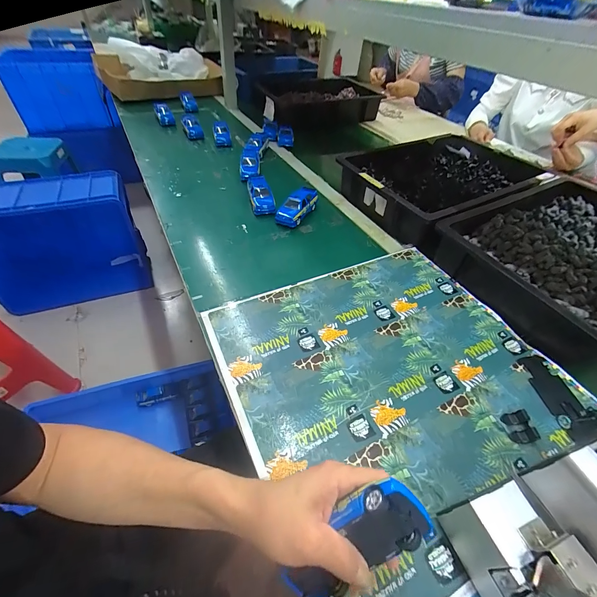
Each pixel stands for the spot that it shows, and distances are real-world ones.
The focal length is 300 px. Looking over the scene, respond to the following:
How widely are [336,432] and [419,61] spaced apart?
68.57 inches

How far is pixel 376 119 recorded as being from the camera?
4.011 ft

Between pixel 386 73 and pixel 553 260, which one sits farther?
pixel 386 73

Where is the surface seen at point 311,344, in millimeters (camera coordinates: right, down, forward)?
(21, 71, 467)

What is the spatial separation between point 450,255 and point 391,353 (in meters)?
0.246

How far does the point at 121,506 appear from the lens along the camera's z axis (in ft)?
0.986

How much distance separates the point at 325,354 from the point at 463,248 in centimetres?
30.9

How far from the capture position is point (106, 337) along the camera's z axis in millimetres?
1383

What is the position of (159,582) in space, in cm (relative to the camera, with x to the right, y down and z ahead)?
(-17.8, 36.2, 38.7)

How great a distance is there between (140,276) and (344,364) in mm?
1786

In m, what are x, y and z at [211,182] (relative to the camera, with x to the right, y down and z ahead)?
(-0.247, -0.329, 0.858)

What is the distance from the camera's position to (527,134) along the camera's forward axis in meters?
1.155

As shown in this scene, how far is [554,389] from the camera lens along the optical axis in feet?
1.416

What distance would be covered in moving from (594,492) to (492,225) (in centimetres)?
51.9

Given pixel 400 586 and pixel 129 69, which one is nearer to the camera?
pixel 400 586

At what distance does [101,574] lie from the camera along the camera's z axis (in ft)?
1.146

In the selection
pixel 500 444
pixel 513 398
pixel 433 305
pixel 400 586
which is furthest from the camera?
pixel 433 305

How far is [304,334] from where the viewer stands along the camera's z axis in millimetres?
480

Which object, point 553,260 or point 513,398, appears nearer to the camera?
point 513,398

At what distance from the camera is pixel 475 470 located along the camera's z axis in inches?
13.87

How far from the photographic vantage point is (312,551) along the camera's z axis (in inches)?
8.84

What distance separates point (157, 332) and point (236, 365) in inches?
45.32

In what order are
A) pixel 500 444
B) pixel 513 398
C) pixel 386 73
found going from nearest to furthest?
pixel 500 444 < pixel 513 398 < pixel 386 73
